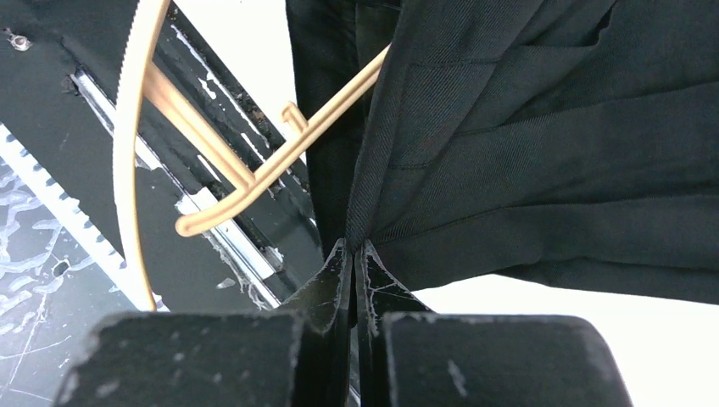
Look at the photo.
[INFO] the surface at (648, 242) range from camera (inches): 8.3
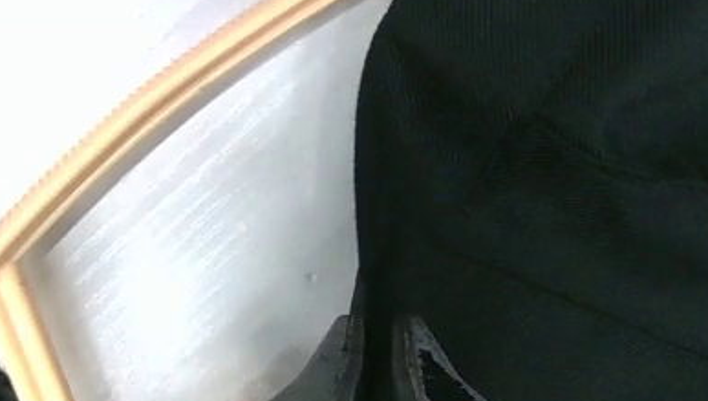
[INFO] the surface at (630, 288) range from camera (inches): 6.7
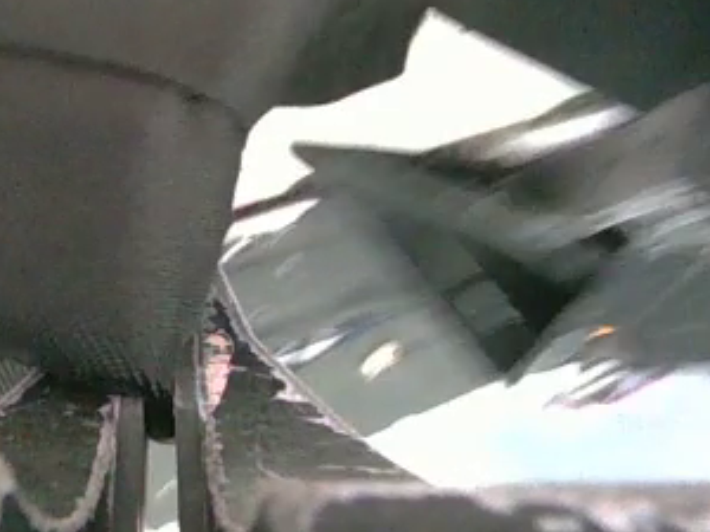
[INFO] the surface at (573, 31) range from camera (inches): 10.0
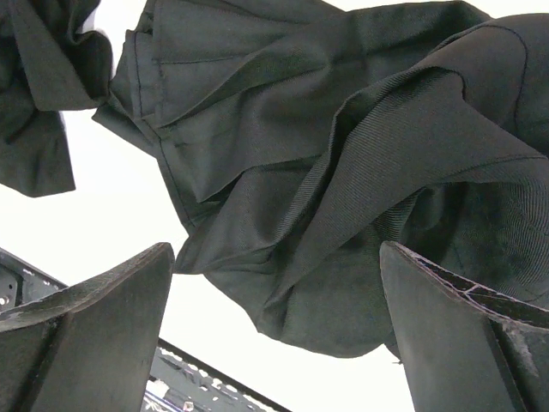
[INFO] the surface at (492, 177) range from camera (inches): 5.7
